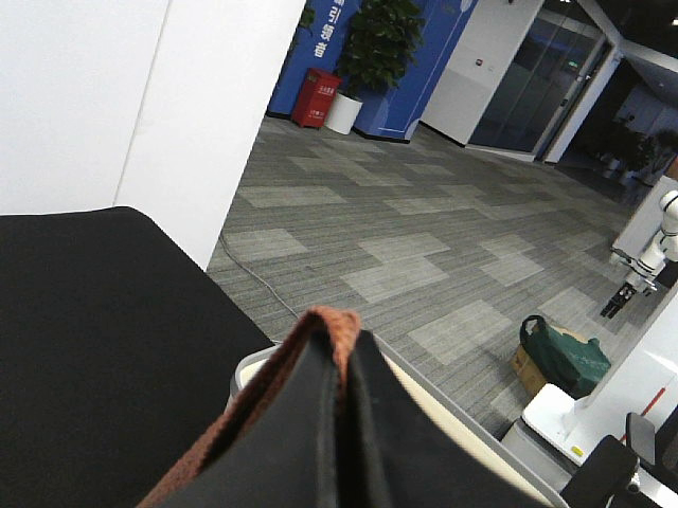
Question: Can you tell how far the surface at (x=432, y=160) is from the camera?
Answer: The surface at (x=432, y=160) sits about 603.0 centimeters away.

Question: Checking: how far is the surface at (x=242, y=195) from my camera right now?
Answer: It's 321.5 centimeters away.

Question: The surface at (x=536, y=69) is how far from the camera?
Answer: It's 706.4 centimeters away.

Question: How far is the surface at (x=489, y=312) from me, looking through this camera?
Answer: I'd say 314.4 centimeters.

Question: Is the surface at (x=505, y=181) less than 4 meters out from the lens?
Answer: No.

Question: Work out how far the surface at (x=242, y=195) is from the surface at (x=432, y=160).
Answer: That's roughly 333.5 centimeters.

